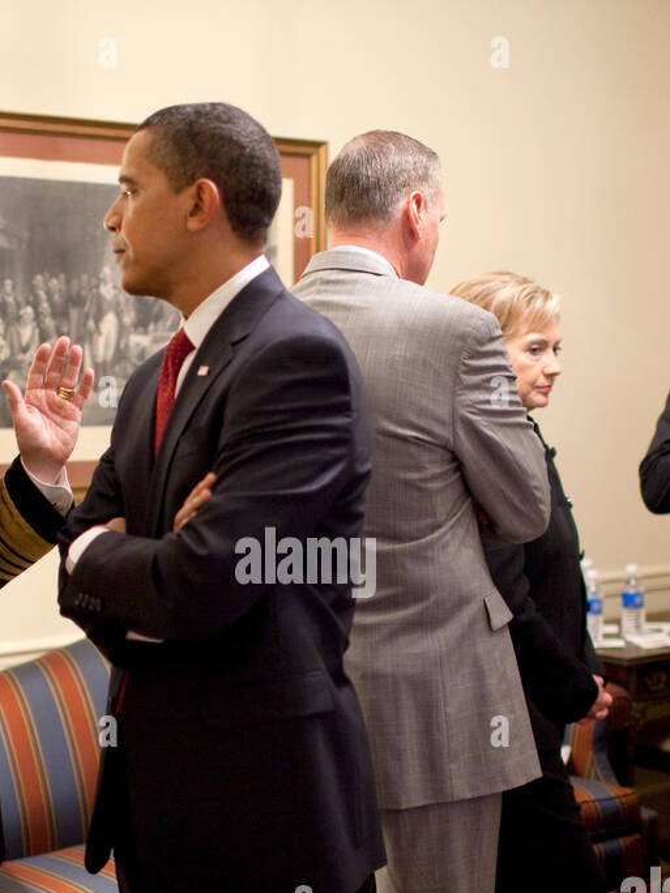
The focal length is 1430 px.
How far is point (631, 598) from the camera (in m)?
5.180
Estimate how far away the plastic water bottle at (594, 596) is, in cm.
508.6
